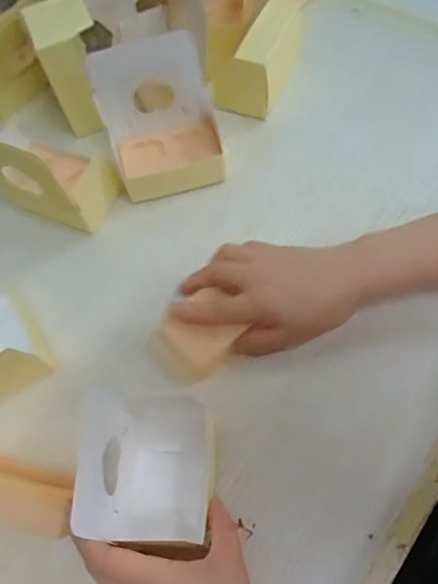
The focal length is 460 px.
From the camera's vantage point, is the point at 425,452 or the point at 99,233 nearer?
the point at 425,452

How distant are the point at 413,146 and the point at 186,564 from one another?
1.422ft

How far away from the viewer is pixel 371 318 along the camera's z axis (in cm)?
39.7

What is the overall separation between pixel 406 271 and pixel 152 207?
0.835 ft

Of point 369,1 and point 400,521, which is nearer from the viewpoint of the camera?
point 400,521

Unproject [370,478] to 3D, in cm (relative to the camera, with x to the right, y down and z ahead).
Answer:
(11.6, 14.2, 33.2)

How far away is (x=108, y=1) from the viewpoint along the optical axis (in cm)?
51.1

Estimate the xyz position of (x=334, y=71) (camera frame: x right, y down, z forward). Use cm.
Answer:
(11.9, -22.0, 50.8)

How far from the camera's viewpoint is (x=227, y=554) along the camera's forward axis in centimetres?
28.0

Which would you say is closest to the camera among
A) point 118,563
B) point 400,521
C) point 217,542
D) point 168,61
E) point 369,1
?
point 118,563

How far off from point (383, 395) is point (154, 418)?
189 millimetres

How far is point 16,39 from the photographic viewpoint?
0.490m

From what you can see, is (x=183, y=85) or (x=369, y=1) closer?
(x=183, y=85)

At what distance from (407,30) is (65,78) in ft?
1.191

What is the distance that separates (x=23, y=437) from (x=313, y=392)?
23.4cm

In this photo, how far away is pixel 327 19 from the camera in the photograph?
1.788 feet

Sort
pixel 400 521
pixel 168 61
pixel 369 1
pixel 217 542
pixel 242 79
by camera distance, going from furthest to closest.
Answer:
1. pixel 369 1
2. pixel 242 79
3. pixel 168 61
4. pixel 400 521
5. pixel 217 542

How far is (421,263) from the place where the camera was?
342mm

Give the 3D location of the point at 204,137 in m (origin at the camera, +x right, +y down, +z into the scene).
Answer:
(-0.013, -0.152, 0.501)

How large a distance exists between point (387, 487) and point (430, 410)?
0.074m

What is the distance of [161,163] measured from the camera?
0.496 m

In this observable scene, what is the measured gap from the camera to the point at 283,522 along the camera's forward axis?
1.060 ft

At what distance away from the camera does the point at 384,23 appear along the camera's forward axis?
1.830ft
